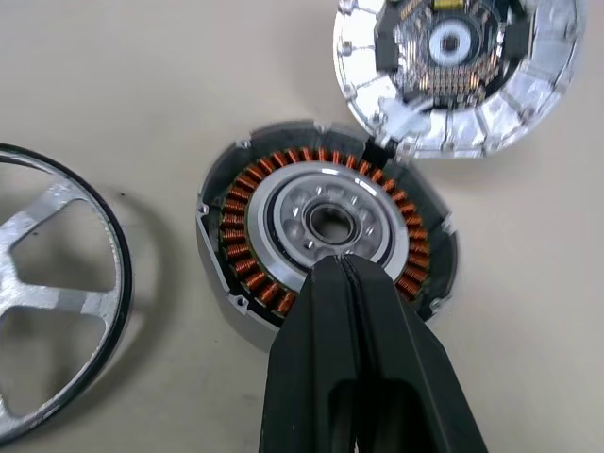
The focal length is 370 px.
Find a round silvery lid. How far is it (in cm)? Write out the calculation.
Position in the image: (444, 77)
Endpoints: (338, 78), (570, 78)
Size in the image = 570 - 338 = 232 px
Actual size ≈ 8.6 cm
Depth = focal length * actual size / size in the image = 370 * 8.6 / 232 = 13.7 cm
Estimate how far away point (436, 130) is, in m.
0.15
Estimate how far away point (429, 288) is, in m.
0.13
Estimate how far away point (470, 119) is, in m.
0.15
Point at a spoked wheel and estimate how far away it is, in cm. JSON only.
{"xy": [108, 306], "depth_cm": 10.5}
